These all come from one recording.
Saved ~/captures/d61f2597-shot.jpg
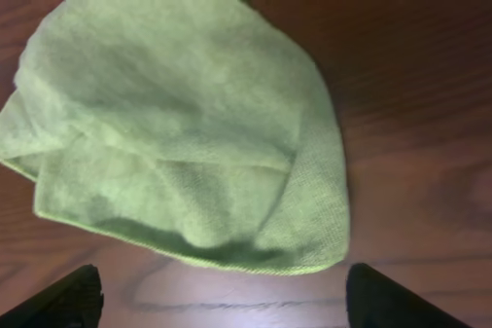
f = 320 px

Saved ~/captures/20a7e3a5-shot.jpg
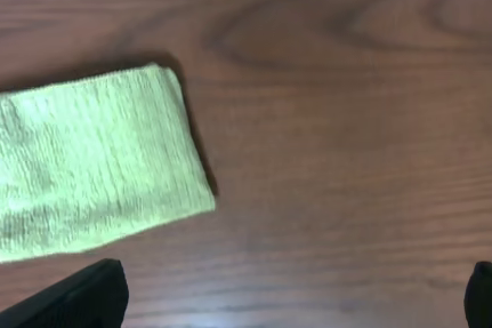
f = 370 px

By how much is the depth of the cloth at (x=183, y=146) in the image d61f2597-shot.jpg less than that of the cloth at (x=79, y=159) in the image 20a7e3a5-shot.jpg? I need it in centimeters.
7.0

